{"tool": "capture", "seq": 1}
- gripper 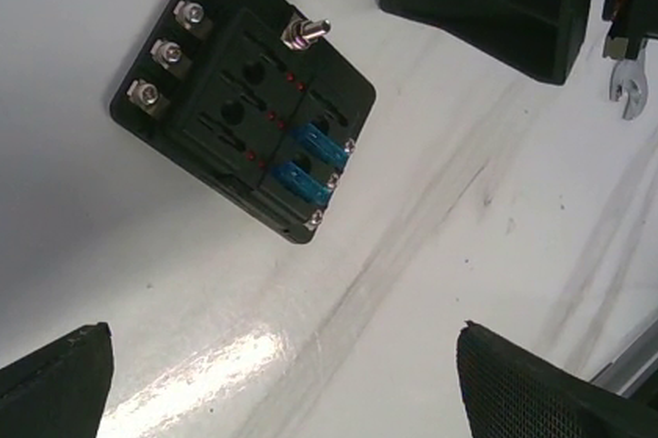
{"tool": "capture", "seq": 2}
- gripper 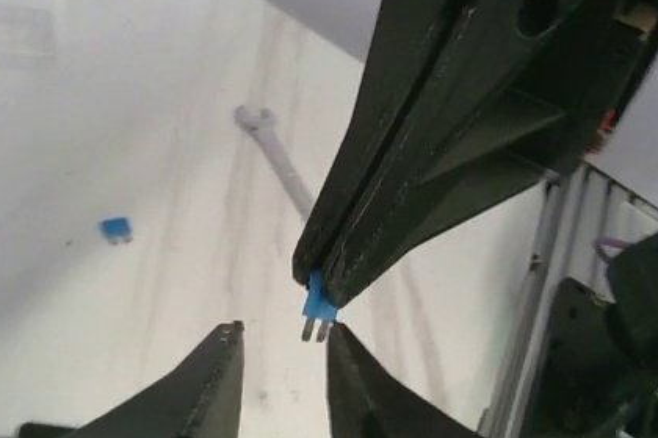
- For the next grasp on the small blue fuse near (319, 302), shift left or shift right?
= right
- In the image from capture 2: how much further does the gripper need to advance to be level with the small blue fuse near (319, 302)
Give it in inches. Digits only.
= 0.5
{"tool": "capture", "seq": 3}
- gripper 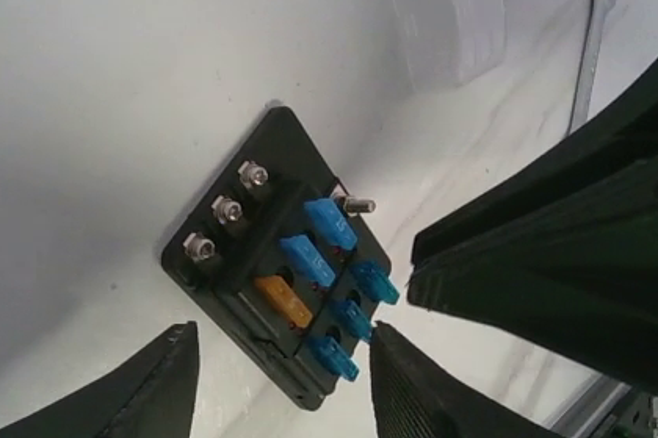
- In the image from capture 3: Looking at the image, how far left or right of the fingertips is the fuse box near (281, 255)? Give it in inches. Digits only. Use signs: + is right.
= 0.2
